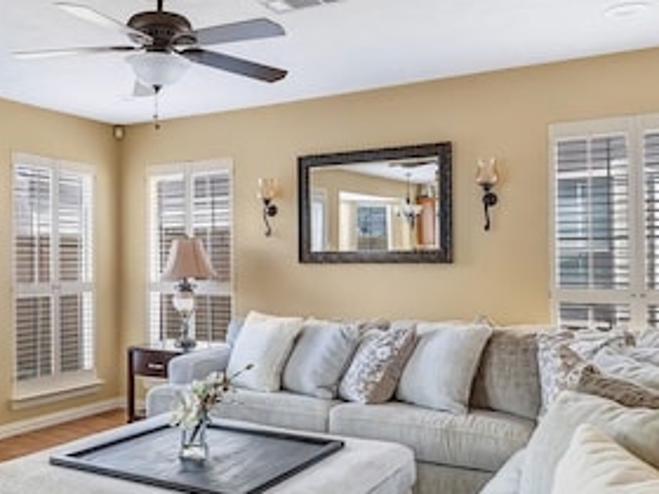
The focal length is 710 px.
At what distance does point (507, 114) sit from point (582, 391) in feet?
9.29

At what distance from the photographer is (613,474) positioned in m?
1.78

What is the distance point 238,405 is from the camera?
4.39 metres

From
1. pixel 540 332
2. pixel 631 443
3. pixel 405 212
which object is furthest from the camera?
pixel 405 212

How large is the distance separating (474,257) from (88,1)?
3081mm

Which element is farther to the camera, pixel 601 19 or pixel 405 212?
pixel 405 212

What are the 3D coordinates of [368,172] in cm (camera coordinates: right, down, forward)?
(25, -55, 543)

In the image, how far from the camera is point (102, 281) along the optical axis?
6.11 meters

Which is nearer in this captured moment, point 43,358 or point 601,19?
point 601,19

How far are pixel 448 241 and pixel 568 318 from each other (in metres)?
0.89

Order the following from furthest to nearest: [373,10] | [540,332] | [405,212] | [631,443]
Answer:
[405,212] > [540,332] > [373,10] > [631,443]

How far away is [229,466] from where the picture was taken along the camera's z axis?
2.82 m

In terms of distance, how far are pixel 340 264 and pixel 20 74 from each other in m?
2.71

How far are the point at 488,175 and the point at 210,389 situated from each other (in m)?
2.79

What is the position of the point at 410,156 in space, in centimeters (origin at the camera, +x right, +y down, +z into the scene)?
(54, -65, 527)

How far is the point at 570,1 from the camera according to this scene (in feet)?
12.3

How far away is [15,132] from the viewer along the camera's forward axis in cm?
518

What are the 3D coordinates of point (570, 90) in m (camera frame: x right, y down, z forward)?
(1.47, -0.99, 4.89)

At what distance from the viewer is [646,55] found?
473 centimetres

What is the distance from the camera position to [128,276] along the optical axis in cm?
631

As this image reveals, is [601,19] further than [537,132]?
No

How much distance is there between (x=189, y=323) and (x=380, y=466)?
3250mm

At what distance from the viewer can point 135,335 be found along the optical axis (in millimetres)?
6265
